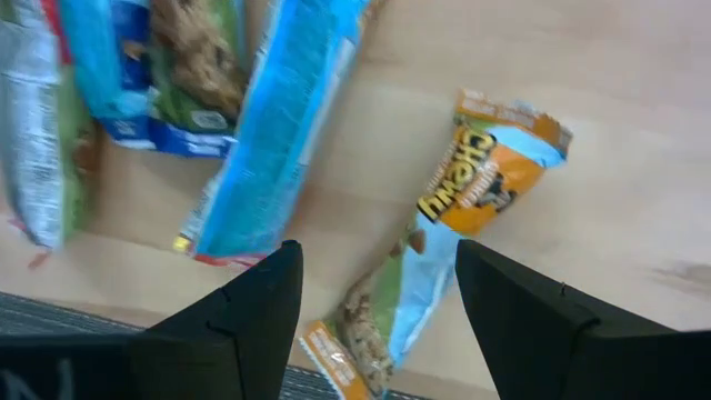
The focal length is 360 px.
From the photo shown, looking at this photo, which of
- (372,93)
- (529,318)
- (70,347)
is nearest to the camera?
(70,347)

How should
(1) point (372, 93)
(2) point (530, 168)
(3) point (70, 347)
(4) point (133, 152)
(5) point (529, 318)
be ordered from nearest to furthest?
1. (3) point (70, 347)
2. (5) point (529, 318)
3. (2) point (530, 168)
4. (1) point (372, 93)
5. (4) point (133, 152)

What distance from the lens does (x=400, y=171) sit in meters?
0.143

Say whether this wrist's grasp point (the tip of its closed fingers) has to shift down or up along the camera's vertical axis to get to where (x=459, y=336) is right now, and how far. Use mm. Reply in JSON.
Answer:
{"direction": "down", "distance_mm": 41}

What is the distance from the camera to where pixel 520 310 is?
75mm

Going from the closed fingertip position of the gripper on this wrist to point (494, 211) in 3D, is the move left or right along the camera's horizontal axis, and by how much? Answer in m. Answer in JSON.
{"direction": "right", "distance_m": 0.034}

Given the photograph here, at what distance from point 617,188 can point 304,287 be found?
0.130 meters

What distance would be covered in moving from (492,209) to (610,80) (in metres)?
0.064

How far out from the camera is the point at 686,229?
0.131 metres

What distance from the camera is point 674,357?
0.044 m

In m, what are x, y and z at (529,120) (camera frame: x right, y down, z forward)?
(0.056, -0.024, 0.114)

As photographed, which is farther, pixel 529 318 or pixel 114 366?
pixel 529 318

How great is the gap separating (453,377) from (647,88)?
135 mm

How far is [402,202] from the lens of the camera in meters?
0.146

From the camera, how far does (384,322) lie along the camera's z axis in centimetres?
13.3

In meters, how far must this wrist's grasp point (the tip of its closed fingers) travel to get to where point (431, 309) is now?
0.039

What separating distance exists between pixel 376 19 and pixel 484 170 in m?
0.067

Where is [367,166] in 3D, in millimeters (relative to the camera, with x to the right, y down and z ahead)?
(6, -13, 144)

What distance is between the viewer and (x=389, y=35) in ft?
0.431

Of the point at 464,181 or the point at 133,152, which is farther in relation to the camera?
the point at 133,152

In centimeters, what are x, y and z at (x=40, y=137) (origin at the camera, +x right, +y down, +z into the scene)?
(-12.1, -2.3, 13.9)

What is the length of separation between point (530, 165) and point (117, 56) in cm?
14.2

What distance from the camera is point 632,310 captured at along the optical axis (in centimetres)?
14.1

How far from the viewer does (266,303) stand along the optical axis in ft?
0.232

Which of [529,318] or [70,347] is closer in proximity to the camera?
[70,347]

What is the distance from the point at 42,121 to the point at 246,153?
0.082 meters

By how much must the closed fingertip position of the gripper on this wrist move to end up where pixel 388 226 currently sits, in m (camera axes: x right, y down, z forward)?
(0.004, -0.007, 0.040)
